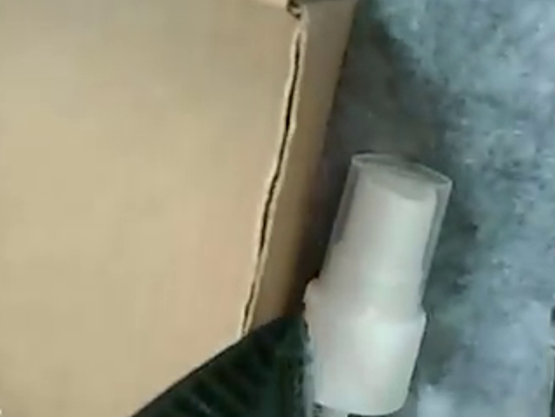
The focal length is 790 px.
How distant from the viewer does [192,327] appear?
0.530 ft

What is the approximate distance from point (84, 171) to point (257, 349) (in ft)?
0.19

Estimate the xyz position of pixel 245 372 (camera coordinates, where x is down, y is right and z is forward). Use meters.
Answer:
(0.024, -0.005, 0.117)

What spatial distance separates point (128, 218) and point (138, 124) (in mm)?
19

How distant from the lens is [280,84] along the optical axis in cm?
14.2

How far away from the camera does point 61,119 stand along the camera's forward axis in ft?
0.51

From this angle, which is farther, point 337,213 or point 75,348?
point 75,348

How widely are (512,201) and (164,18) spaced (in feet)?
0.23

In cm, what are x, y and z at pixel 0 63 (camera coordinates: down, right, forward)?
(-2.8, -5.2, 15.5)

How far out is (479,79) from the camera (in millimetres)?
132

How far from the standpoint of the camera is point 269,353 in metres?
0.12

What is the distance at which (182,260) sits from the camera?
0.16 meters

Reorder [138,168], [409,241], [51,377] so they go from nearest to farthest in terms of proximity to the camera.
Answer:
[409,241]
[138,168]
[51,377]

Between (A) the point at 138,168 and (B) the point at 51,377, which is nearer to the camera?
(A) the point at 138,168

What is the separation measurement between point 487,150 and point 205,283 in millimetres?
61

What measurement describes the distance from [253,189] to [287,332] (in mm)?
32

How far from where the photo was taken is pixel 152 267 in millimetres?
160

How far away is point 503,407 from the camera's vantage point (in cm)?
14.9

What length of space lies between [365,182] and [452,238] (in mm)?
22

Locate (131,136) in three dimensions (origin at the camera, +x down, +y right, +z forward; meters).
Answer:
(-0.014, -0.028, 0.152)

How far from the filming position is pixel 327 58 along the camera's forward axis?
123mm

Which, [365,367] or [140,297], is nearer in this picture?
[365,367]

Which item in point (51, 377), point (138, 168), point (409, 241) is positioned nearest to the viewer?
point (409, 241)
